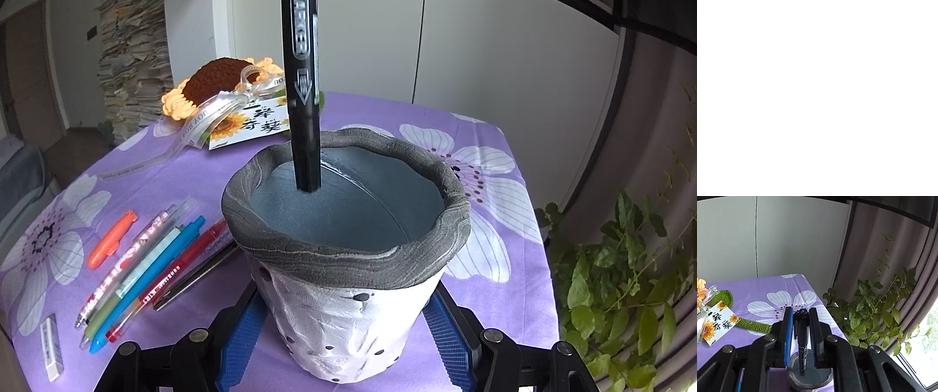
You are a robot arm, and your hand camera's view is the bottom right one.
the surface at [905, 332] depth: 23.5 in
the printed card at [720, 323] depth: 10.7 in
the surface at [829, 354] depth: 3.0 in
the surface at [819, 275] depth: 36.3 in
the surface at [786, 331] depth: 3.4 in
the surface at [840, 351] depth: 2.7 in
